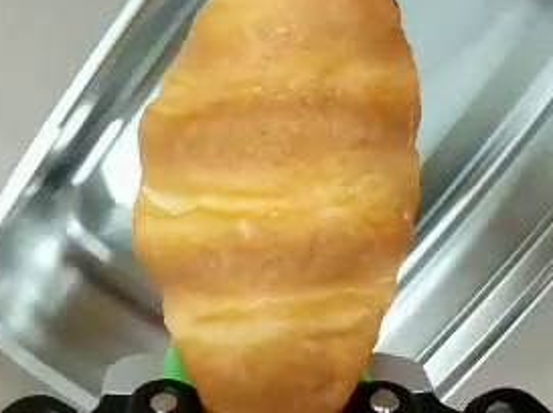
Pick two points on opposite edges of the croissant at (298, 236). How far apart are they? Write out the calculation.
Actual span ~ 4.2 cm
Endpoints: (135, 228), (410, 243)
Span in pixels = sqrt((410 - 135)**2 + (243 - 228)**2) = 275 px
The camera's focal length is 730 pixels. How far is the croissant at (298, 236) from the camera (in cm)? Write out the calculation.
Depth = focal length * actual span / span in pixels = 730 * 4.2 / 275 = 11.1 cm
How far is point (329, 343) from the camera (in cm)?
10.1
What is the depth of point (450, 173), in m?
0.224
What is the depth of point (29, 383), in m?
0.247
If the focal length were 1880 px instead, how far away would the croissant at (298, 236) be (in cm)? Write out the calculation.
Depth = focal length * actual span / span in pixels = 1880 * 4.2 / 275 = 28.7 cm
